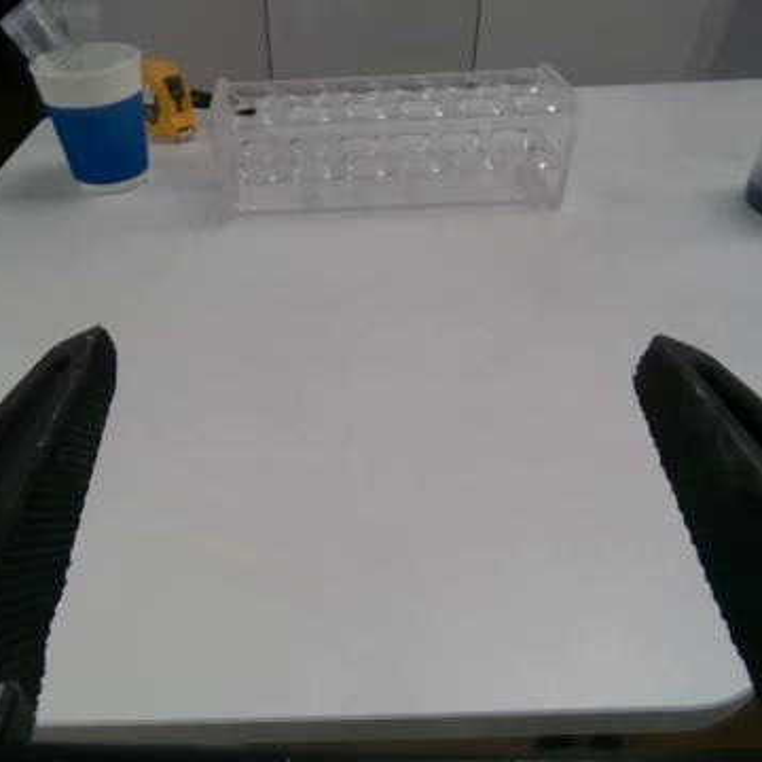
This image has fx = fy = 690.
(1) how long the blue-banded paper cup is? Tell me briefly.
Solution: 4.2 in, roughly.
(2) The blue-banded paper cup less wide than 5.9 in?
Solution: Yep
(3) How far into the scene is the yellow tape measure, counting from the camera? Tell me briefly.
Solution: About 22.9 in.
